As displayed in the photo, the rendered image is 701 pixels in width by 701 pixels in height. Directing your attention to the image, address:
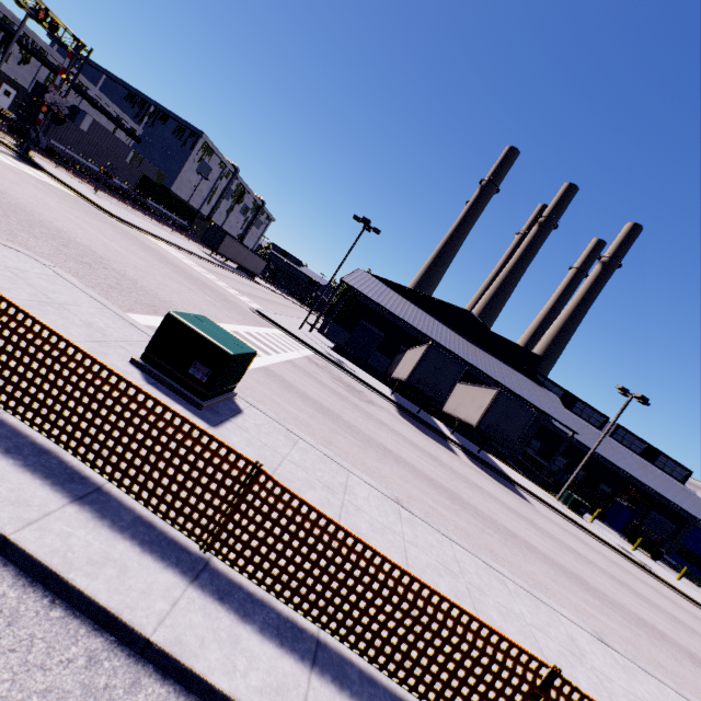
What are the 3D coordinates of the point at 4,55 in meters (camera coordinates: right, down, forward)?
(-28.28, -24.16, 28.69)

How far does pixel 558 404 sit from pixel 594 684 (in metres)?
32.2

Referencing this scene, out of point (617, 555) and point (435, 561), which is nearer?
point (435, 561)

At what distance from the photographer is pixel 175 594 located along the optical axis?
9.36 feet

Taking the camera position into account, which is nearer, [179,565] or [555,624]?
[179,565]

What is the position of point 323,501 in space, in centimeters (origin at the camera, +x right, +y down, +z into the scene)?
(-43, 242, 564)

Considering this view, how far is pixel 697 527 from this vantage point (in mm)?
40562

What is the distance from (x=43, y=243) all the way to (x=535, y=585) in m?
16.0

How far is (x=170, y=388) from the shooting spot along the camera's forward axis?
5.93m

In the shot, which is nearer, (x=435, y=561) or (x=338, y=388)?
(x=435, y=561)

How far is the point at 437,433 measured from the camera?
893 inches

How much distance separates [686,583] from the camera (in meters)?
29.9

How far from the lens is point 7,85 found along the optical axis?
1625 inches

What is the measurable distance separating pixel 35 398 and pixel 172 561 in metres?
2.08

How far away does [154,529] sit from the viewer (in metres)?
3.29

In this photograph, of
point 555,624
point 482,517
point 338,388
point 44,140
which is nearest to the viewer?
point 555,624

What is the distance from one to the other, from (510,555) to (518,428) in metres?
12.7

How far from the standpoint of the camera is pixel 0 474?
2.88m

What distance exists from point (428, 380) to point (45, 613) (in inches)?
774

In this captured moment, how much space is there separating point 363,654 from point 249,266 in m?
56.1

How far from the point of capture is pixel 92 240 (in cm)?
1411

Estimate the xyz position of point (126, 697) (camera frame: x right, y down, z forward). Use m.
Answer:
(-1.42, 2.20, 2.23)

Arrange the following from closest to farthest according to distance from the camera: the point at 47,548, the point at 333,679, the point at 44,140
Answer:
the point at 47,548 < the point at 333,679 < the point at 44,140
